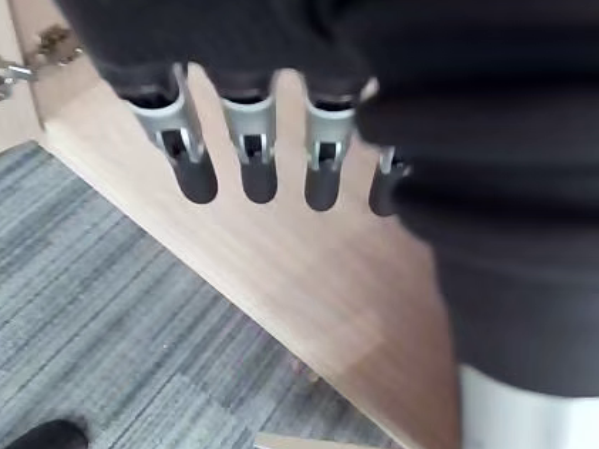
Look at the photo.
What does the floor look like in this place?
The floor is covered in grey, striped carpet.
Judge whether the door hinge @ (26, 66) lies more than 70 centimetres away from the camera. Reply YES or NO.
NO.
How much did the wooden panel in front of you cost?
I can't tell the wooden panel's price from a photo.
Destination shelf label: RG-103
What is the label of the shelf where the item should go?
The item should go to the shelf labelled RG-103.
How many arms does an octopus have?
Eight arms
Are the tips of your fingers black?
Yes, they are black.
